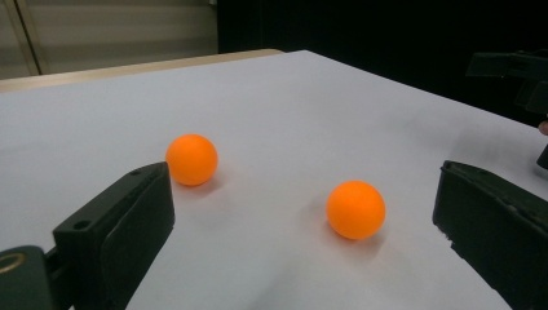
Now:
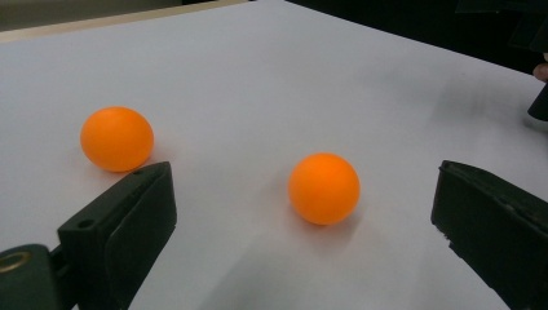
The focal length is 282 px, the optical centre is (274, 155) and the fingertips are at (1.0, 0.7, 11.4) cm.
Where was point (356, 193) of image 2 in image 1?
[382, 214]
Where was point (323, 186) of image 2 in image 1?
[356, 206]
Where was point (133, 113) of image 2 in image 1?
[206, 140]
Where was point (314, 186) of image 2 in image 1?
[349, 205]
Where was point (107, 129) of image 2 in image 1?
[186, 151]
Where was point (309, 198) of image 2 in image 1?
[343, 215]
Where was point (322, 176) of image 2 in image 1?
[355, 197]
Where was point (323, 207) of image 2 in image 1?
[356, 222]
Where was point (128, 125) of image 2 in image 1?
[201, 150]
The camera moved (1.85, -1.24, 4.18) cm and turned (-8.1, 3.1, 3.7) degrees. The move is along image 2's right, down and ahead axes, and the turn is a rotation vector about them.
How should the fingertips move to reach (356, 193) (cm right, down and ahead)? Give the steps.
In image 1: (382, 214)
Lens distortion: small
Without the rotation = (382, 214) rotated by (8.1, -3.1, -3.7) degrees = (365, 166)
Disparity in y = 166 - 193 = -27 px
Pixels from centre = 166 - 155 = 11 px
Depth = (focal length * move down - pixels from centre * move ahead) / disparity = (282 * (-1.24) - 11 * 4.18) / (-27) = (-349.68 - 45.98) / (-27) = -395.66 / (-27) = 14.7 cm
Right of the camera = (x - centre x) * depth / focal length = (356 - 274) * 14.7 / 282 = 4.3 cm
Down from the camera = (y - centre y) * depth / focal length = (193 - 155) * 14.7 / 282 = 2.0 cm
From the fingertips = (right, down, depth) - fingertips = (4.3, 2.0, 14.7) - (1.0, 0.7, 11.4) = (3.3, 1.3, 3.3) cm
Between the fingers? no
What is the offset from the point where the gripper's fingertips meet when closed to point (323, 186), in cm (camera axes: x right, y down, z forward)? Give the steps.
In image 1: (356, 206)
Lens distortion: small
Without the rotation = (356, 206) rotated by (8.1, -3.1, -3.7) degrees = (340, 160)
Disparity in y = 160 - 186 = -26 px
Pixels from centre = 160 - 155 = 5 px
Depth = (focal length * move down - pixels from centre * move ahead) / disparity = (282 * (-1.24) - 5 * 4.18) / (-26) = (-349.68 - 20.9) / (-26) = -370.58 / (-26) = 14.3 cm
Right of the camera = (x - centre x) * depth / focal length = (323 - 274) * 14.3 / 282 = 2.5 cm
Down from the camera = (y - centre y) * depth / focal length = (186 - 155) * 14.3 / 282 = 1.6 cm
From the fingertips = (right, down, depth) - fingertips = (2.5, 1.6, 14.3) - (1.0, 0.7, 11.4) = (1.5, 0.9, 2.9) cm
Between the fingers? no
